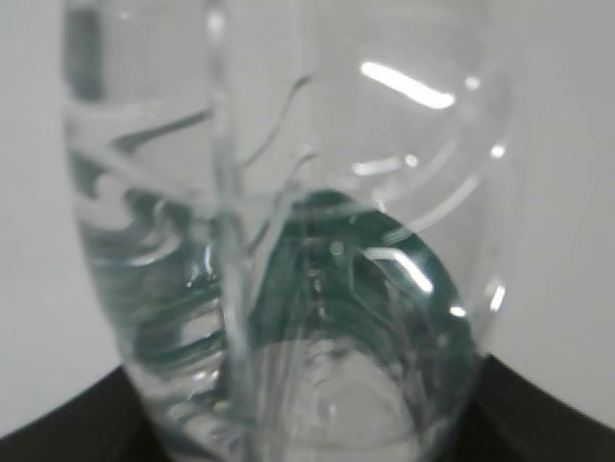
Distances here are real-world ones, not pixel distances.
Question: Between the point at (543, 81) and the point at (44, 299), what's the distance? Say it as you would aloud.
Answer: Twenty-nine centimetres.

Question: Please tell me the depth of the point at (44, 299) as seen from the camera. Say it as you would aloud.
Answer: Twenty-seven centimetres.

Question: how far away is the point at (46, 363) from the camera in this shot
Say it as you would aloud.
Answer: Twenty-six centimetres.

